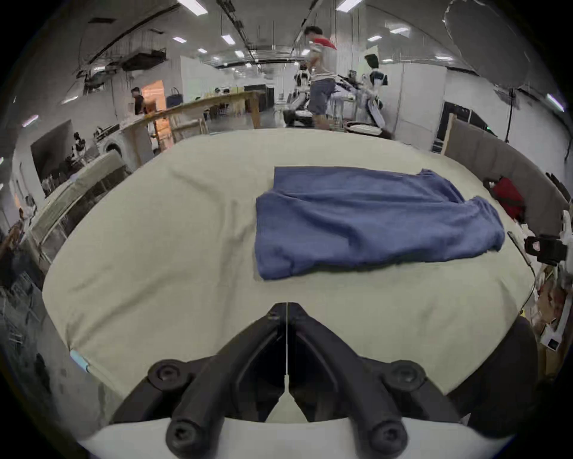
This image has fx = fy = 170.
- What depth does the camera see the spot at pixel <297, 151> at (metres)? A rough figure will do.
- 0.54m
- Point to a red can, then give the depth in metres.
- not in frame
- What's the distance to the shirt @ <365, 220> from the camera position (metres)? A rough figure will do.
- 0.25m
